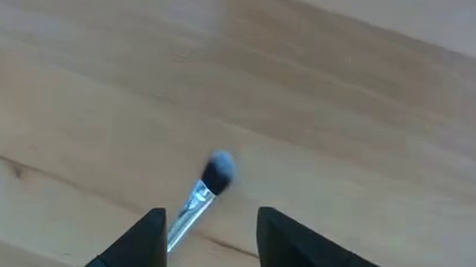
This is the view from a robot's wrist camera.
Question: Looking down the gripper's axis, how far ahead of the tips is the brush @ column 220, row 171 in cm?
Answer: 3.5

